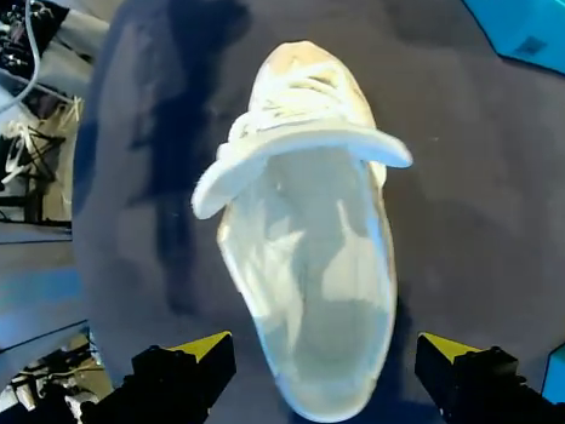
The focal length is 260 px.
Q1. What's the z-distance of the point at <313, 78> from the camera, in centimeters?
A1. approx. 16.1 cm

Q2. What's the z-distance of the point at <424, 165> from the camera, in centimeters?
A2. approx. 21.1 cm

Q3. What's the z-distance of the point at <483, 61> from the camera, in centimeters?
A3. approx. 20.3 cm

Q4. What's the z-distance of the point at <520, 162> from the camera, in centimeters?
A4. approx. 18.6 cm

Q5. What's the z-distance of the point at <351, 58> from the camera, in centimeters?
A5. approx. 23.5 cm

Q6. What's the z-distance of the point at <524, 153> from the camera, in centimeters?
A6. approx. 18.6 cm

